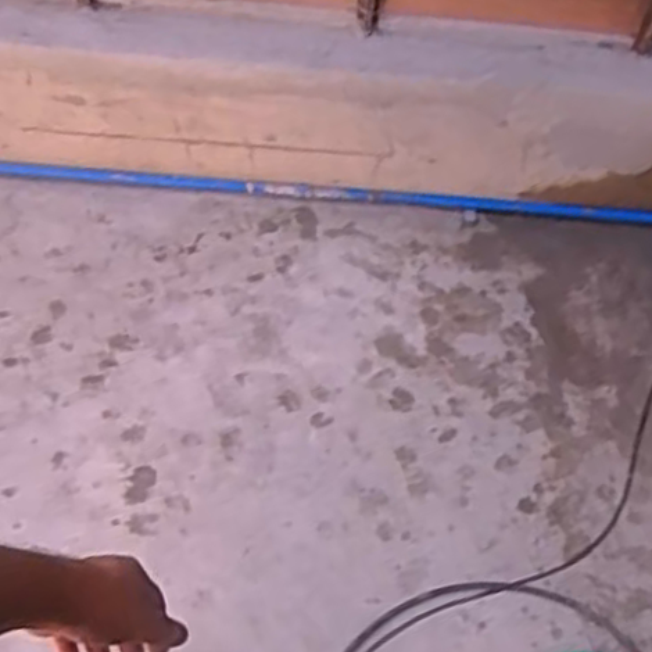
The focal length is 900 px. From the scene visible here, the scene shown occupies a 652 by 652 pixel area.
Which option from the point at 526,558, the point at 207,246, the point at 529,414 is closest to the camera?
the point at 526,558

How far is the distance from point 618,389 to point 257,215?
0.821 metres

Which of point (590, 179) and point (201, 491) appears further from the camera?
point (590, 179)

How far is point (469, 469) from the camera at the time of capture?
1.642 meters

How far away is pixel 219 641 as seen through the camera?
1480 mm

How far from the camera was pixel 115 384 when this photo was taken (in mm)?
1713

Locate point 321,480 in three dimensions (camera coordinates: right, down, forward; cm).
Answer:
(-0.6, 27.1, 162.8)

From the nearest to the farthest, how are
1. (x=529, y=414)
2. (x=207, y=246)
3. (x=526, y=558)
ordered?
(x=526, y=558)
(x=529, y=414)
(x=207, y=246)

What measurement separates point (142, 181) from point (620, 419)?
1.095 metres

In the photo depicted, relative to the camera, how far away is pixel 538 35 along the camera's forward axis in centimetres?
160.4

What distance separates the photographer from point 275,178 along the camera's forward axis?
74.42 inches

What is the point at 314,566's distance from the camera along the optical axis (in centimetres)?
154.8

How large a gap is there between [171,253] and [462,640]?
0.927 m

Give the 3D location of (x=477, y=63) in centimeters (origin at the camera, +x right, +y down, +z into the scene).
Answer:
(28.7, -49.7, 164.8)

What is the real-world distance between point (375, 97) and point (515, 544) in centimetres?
84.1

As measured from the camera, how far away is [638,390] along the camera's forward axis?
5.718 feet

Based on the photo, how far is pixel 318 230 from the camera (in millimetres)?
1908

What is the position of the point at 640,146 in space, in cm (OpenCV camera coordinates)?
(62.3, -35.6, 172.2)

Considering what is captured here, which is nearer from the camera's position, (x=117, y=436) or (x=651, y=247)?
(x=117, y=436)

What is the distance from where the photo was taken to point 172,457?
64.28 inches

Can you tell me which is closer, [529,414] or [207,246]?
[529,414]

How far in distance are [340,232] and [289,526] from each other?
633 millimetres

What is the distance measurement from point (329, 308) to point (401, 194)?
0.306 meters
